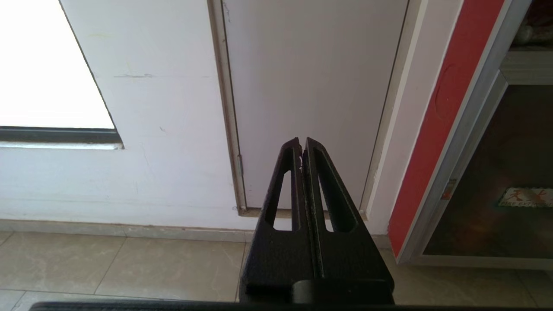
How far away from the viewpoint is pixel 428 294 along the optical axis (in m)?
1.110

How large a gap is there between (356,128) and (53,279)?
1.500 metres

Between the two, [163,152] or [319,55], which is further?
[163,152]

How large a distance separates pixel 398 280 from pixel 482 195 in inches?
20.23

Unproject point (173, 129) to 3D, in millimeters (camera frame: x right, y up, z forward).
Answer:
(-376, 107, 1020)

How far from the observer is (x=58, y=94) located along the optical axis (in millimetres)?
1068

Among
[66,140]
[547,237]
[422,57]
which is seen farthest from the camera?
[66,140]

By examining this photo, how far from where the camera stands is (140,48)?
84.4cm

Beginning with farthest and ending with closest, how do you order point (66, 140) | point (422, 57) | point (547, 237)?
point (66, 140) > point (547, 237) > point (422, 57)

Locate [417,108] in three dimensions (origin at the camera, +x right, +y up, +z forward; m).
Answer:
(0.445, 0.160, 0.878)

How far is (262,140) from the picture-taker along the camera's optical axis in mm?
1055

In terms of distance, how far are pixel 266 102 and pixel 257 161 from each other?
266 millimetres

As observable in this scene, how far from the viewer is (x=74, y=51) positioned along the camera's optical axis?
94.5cm

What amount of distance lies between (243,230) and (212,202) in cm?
22.1

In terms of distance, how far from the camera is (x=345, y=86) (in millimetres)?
895

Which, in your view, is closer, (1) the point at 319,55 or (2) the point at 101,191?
(1) the point at 319,55

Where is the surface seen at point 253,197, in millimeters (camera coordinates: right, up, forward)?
(-103, -171, 1255)

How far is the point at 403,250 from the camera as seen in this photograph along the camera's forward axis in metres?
1.038

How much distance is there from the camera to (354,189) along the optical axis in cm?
116.7

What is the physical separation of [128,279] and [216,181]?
24.04 inches

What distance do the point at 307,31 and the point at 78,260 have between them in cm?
146.9

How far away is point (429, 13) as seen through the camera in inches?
28.34
